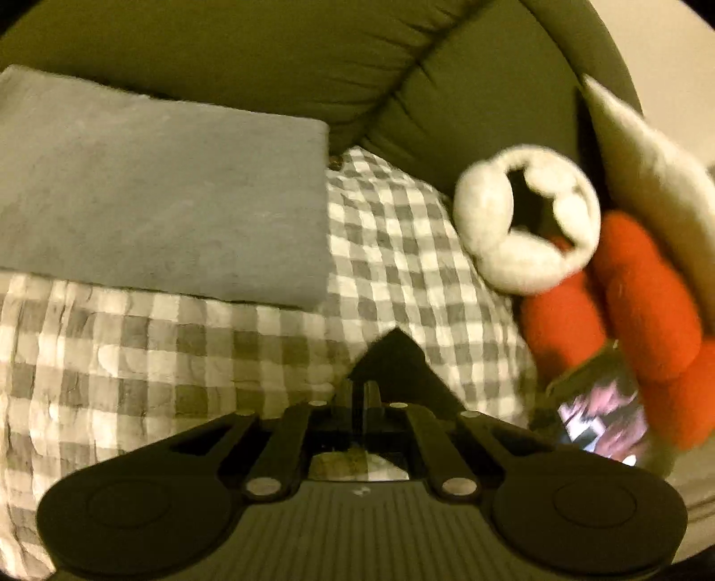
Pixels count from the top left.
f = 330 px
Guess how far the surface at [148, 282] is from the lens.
~5.7 inches
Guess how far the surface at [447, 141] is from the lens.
~13.7 inches
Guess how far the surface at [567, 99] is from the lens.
~12.7 inches
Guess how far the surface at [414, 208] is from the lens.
~12.6 inches
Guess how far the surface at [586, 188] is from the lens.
~12.2 inches
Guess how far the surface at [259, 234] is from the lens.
~6.6 inches
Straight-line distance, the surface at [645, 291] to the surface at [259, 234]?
~14.5 inches
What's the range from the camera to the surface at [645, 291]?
~10.2 inches
